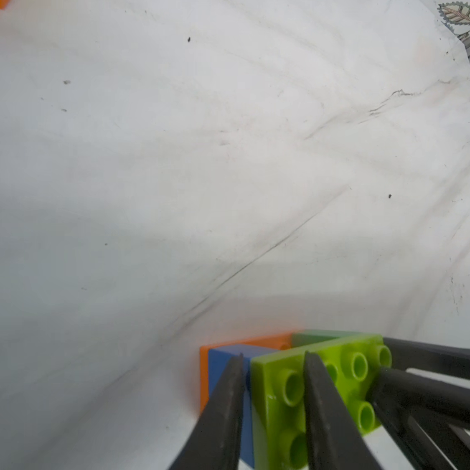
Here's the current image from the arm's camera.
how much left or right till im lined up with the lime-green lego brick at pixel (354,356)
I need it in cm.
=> 3.0 centimeters to the right
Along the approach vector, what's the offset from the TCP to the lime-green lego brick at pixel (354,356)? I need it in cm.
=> 1.0 centimeters
